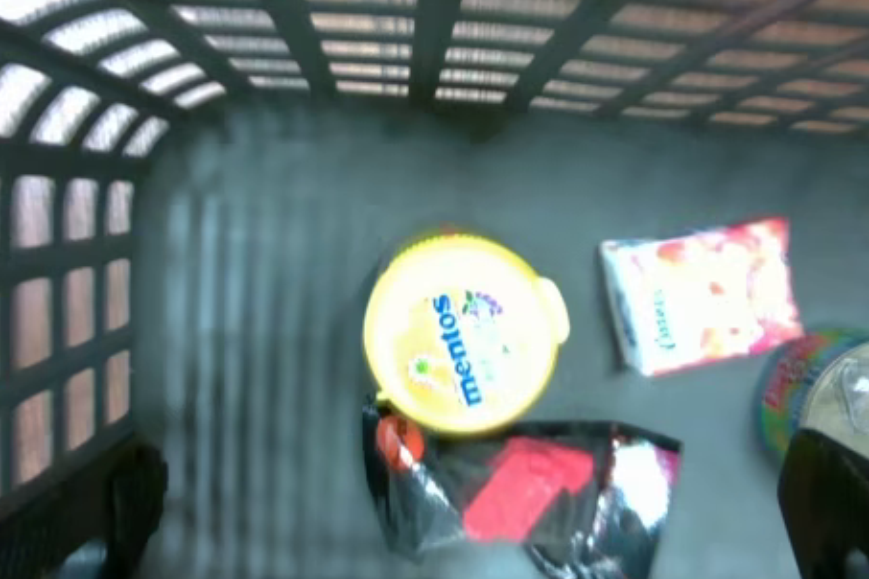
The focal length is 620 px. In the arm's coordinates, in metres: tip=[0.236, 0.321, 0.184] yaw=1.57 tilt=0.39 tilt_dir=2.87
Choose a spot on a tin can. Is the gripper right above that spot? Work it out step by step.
Tin can: pixel (860, 386)
Going straight down, the gripper lands at: (437, 344)
Error right in the image: about 0.179 m
Error up in the image: about -0.037 m
Image right, in the arm's axes = (cos(yaw), sin(yaw)) = (cos(1.57), sin(1.57)) = (0.001, 1.000)
Image up, in the arm's axes = (-sin(yaw), cos(yaw)) = (-1.000, 0.001)
Move = error right * image right + error up * image up = 0.179 * (0.001, 1.000) + (-0.037) * (-1.000, 0.001) = (0.037, 0.179) m
Goal = tip + move = (0.236, 0.321) + (0.037, 0.179) = (0.273, 0.500) m
Length of the move = sqrt(0.037^2 + 0.179^2) = 0.183 m
Lined up (within 0.02 m)? 0.183 >= 0.02, so no
